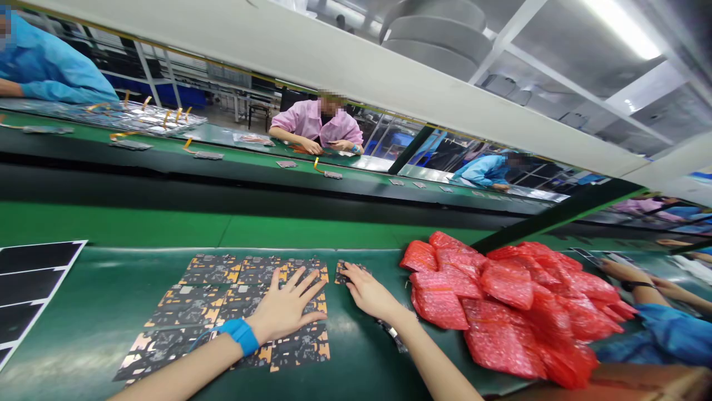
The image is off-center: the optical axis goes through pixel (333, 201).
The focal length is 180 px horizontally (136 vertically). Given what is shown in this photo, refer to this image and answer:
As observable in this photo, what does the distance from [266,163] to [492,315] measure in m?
0.958

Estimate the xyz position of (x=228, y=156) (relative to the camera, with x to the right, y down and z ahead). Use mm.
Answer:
(-444, -256, 752)

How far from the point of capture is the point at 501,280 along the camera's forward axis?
0.421 m

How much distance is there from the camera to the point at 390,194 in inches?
35.49

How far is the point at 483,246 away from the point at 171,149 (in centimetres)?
122.4

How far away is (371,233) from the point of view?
0.590 m

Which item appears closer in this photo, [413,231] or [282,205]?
[282,205]

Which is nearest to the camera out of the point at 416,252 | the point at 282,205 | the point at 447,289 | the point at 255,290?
the point at 255,290

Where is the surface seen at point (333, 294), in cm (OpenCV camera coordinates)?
(0.1, 26.6, 38.6)

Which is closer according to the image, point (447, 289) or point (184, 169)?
point (447, 289)

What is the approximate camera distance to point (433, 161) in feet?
11.640

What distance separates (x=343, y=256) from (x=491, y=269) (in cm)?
39.3

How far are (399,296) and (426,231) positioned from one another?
1.167 ft

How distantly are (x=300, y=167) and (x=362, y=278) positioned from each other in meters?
0.694

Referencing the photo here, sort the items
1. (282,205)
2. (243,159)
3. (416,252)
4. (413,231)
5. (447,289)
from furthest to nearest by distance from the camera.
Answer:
(243,159), (413,231), (282,205), (416,252), (447,289)

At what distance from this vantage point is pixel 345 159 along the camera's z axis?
1238mm

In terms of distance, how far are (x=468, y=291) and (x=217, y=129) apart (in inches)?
52.00

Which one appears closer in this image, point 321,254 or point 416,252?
point 321,254

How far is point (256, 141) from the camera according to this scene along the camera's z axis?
933 mm

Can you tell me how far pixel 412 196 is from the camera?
93.1cm

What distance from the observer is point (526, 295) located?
389mm

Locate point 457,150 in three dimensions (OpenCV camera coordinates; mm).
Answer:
(2627, -1434, 3732)

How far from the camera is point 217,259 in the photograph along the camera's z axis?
37.7 centimetres
